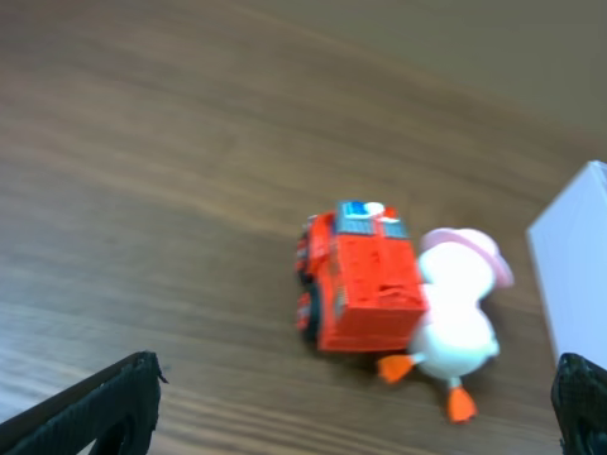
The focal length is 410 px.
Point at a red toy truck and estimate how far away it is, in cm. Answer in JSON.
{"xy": [362, 302], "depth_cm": 19.9}
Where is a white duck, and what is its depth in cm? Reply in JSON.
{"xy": [463, 264], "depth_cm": 26.8}
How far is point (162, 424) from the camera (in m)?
0.196
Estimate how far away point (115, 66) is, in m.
0.368
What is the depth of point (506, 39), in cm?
55.0
